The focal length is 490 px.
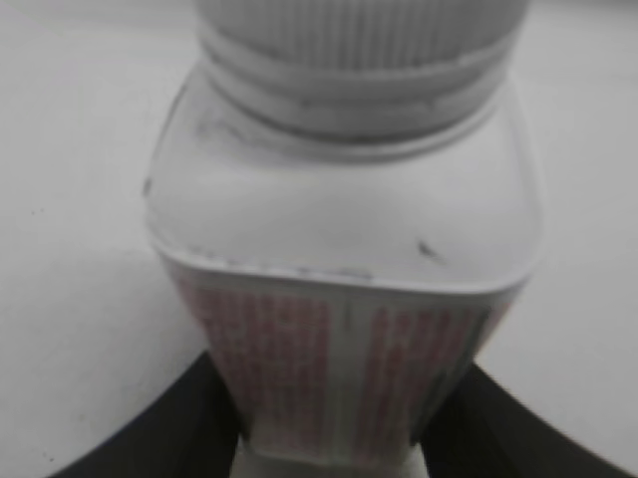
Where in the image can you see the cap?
(360,30)

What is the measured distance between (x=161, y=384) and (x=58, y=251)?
0.055m

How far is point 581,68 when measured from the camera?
22.9 centimetres

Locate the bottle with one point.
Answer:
[339,229]

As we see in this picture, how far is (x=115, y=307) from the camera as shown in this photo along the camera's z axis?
138 millimetres

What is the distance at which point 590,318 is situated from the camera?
5.79 inches

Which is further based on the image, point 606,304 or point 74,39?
point 74,39

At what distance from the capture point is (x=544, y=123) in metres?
0.202

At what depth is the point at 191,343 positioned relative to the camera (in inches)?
5.24

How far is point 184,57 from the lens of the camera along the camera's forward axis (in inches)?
8.32

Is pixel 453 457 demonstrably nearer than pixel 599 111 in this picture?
Yes

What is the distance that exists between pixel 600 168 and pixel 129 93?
185mm

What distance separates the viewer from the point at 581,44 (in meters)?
0.242

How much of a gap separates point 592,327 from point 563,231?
36 mm

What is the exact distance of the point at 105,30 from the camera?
219mm

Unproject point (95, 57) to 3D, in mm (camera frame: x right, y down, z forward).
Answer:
(-95, -71, 207)

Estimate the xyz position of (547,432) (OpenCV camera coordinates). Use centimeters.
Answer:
(3.5, 3.2, 7.6)

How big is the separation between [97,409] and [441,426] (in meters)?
0.082

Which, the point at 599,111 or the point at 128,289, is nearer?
the point at 128,289
